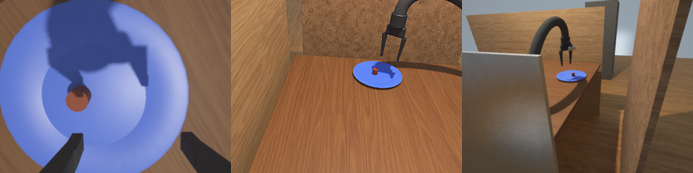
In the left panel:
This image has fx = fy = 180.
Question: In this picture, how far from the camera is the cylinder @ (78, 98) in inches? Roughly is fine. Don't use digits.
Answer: nine inches

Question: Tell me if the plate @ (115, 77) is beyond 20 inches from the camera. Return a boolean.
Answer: false

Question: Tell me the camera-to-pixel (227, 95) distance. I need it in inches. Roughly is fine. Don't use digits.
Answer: ten inches

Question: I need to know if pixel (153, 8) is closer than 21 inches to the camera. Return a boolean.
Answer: true

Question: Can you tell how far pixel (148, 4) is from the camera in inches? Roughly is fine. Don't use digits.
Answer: nine inches

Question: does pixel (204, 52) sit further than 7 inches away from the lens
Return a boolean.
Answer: true

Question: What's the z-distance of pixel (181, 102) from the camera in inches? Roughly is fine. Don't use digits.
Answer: ten inches

